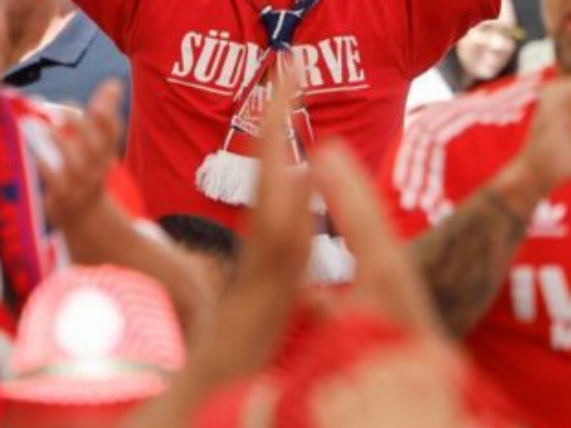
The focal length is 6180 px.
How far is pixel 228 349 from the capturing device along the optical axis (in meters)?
7.62

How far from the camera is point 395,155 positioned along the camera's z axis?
984 centimetres

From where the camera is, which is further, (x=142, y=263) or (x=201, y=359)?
(x=142, y=263)

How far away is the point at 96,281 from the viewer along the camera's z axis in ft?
29.3

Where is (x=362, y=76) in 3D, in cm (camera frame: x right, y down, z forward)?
(17, -30, 1354)

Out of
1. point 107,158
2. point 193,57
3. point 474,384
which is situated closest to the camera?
point 474,384

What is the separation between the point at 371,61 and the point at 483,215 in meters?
4.59

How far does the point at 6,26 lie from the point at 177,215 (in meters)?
2.36

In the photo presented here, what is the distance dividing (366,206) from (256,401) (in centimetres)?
27

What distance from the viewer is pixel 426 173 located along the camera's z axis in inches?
380

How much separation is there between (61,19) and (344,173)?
9.73 m

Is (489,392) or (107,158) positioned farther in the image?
(107,158)

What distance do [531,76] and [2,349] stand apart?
1.20 m

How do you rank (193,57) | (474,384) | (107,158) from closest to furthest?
(474,384)
(107,158)
(193,57)

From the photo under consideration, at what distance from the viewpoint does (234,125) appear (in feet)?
43.8

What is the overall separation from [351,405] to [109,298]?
2725 millimetres

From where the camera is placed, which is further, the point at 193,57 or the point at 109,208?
the point at 193,57

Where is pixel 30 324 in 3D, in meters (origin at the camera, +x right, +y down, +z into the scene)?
(-0.37, 0.16, 8.99)

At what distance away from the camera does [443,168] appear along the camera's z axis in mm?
9665

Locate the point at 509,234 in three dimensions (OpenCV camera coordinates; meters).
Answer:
(0.33, 0.03, 9.03)

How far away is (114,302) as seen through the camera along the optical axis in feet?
29.2

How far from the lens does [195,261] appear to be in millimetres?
10486

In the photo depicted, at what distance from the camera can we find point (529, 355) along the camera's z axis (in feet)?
31.4
